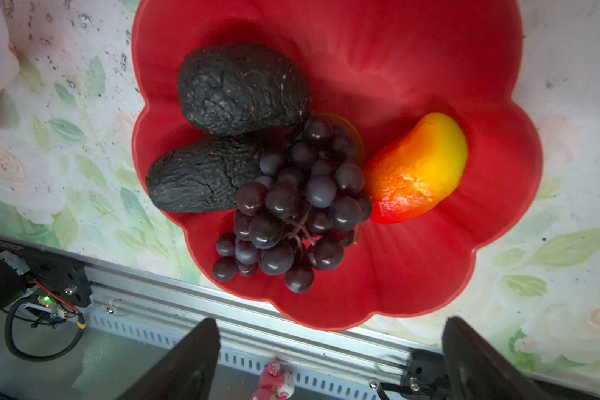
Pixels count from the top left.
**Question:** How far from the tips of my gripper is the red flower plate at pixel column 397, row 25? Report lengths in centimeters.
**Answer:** About 14.7 cm.

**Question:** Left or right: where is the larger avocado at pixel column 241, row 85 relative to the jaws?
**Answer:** Going by the photo, left.

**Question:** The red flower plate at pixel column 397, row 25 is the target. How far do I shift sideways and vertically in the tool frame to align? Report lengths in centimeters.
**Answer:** Move 3.6 cm to the right and 9.8 cm up.

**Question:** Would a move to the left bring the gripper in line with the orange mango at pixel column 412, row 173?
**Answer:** no

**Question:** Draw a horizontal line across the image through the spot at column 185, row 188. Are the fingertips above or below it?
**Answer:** The fingertips appear below the spot at column 185, row 188 in the image.

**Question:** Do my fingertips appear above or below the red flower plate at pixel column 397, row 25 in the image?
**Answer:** The fingertips appear below the red flower plate at pixel column 397, row 25 in the image.

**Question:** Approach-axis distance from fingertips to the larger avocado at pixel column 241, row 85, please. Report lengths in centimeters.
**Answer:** Roughly 8.3 cm.

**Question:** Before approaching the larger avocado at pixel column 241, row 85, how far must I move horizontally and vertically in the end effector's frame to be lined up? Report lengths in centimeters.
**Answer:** To center the larger avocado at pixel column 241, row 85 on the tool axis, the gripper moves 5.1 cm to the left and 7.0 cm up.

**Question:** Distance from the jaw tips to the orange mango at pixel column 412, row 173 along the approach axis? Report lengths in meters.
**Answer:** Approx. 0.077 m.

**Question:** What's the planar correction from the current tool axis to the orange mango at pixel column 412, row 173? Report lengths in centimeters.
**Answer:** To line the gripper up with the orange mango at pixel column 412, row 173 in its own frame, it should move 4.7 cm to the right and 2.4 cm up.

